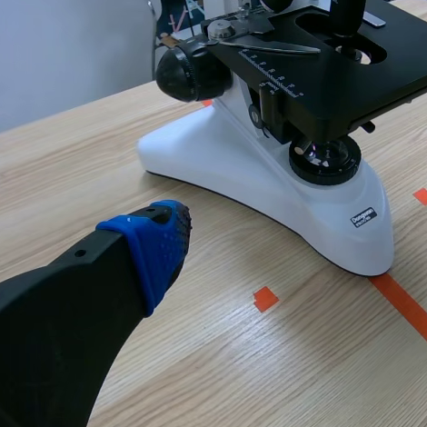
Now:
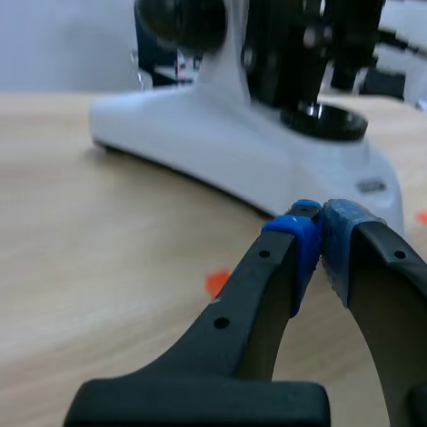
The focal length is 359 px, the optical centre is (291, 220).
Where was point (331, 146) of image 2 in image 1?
[329, 188]
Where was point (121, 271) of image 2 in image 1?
[199, 298]
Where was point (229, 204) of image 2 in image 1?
[260, 215]
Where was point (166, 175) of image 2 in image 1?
[208, 192]
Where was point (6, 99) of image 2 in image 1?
[64, 122]
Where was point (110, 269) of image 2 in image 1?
[192, 297]
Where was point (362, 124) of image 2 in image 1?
[355, 159]
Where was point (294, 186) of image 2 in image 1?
[305, 221]
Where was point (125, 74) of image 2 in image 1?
out of view
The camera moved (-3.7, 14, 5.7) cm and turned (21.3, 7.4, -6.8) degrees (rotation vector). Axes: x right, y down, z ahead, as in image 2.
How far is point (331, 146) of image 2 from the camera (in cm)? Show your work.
Match in image 1: (329, 188)
Lens distortion: small
Corrected for the turn = (329, 188) rotated by (-21.3, -7.4, 6.8) degrees = (278, 326)
Parallax in y = 326 - 146 = 180 px
Pixels from centre = 326 - 220 = 106 px
Depth = (focal length * move down - pixels from centre * move ahead) / parallax = (359 * 14 - 106 * 5.7) / 180 = (5026 - 604.2) / 180 = 4421.8 / 180 = 24.6 cm
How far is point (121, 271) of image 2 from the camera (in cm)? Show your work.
Match in image 1: (199, 298)
Lens distortion: small
Corrected for the turn = (199, 298) rotated by (-21.3, -7.4, 6.8) degrees = (107, 448)
Parallax in y = 448 - 271 = 177 px
Pixels from centre = 448 - 220 = 228 px
Depth = (focal length * move down - pixels from centre * move ahead) / parallax = (359 * 14 - 228 * 5.7) / 177 = (5026 - 1299.6) / 177 = 3726.4 / 177 = 21.1 cm
